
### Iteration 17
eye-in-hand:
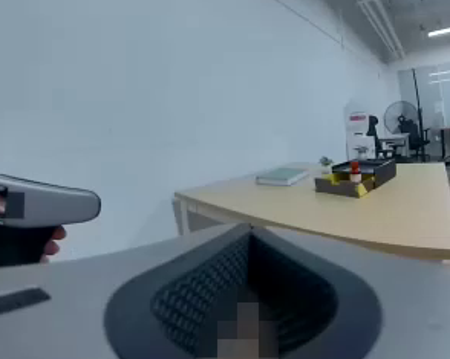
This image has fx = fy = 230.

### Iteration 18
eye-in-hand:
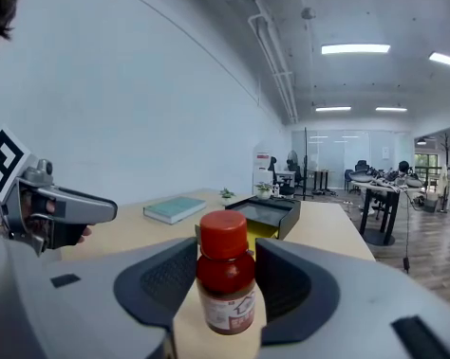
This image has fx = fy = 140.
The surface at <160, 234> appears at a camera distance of 0.44 metres.
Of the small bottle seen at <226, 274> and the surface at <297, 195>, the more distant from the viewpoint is the surface at <297, 195>.
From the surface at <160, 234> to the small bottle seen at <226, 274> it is 0.42 metres.
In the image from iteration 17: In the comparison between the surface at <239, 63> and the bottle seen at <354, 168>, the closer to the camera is the bottle seen at <354, 168>.
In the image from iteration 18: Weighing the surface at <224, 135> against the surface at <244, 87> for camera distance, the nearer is the surface at <224, 135>.
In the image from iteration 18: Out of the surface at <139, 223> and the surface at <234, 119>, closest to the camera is the surface at <139, 223>.
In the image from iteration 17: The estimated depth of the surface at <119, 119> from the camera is 0.93 metres.
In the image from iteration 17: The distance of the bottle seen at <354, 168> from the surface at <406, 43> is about 6.17 metres.
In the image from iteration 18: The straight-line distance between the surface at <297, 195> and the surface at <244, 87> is 3.34 metres.
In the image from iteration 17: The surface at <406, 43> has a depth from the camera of 4.10 metres.
